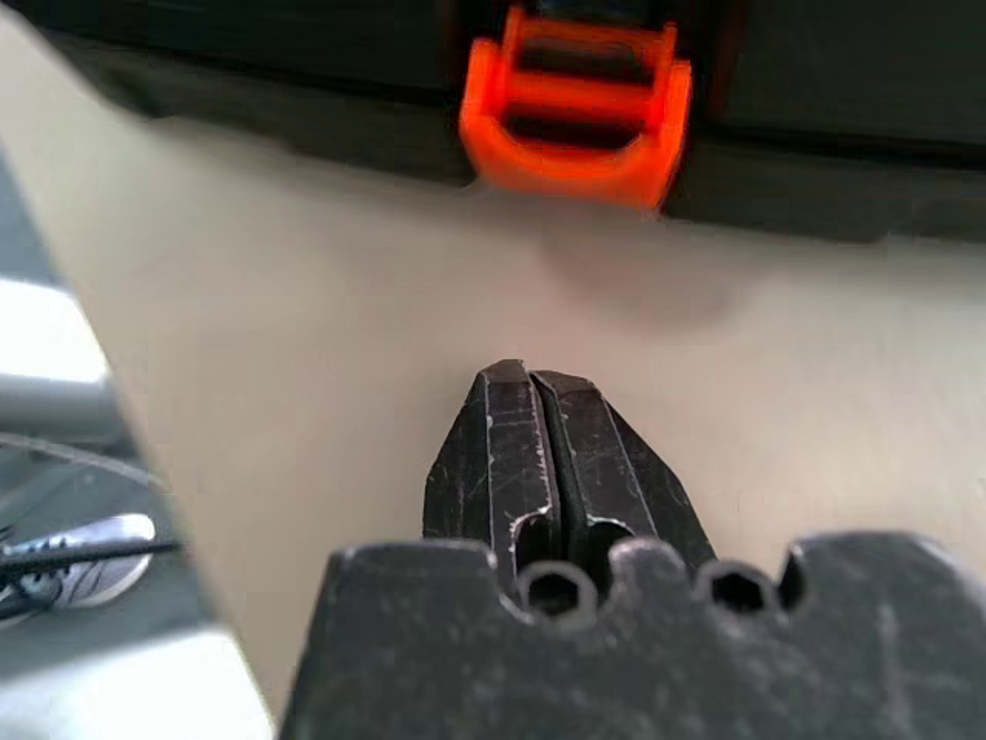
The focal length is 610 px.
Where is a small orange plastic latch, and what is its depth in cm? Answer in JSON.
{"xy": [635, 173], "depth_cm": 7.9}
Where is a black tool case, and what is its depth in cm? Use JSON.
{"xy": [837, 127], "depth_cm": 7.7}
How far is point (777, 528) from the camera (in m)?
0.094
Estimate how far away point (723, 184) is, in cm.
9.0
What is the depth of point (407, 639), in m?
0.045
